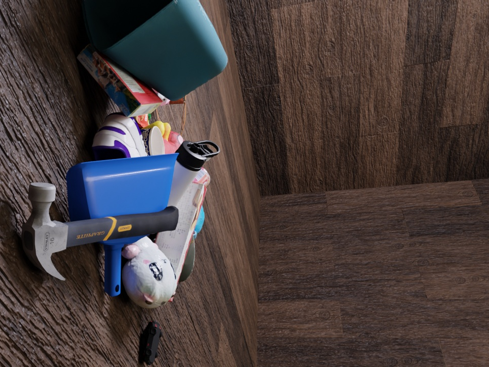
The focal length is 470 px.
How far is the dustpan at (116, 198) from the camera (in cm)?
82.2
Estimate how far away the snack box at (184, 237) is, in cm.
105.8
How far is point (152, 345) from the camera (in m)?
1.004
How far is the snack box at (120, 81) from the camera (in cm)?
89.1
